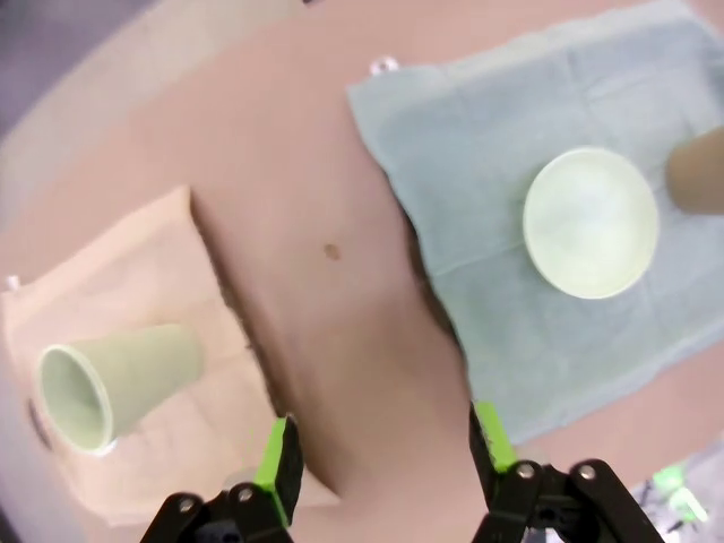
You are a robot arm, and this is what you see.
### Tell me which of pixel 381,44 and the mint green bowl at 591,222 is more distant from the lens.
pixel 381,44

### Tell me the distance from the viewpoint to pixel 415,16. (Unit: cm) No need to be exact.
approximately 32 cm

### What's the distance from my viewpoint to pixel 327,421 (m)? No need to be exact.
approximately 0.37 m

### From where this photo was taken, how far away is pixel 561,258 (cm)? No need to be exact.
approximately 29 cm

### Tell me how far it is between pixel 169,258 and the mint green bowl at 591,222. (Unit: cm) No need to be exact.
approximately 36 cm

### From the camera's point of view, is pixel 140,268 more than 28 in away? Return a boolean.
false

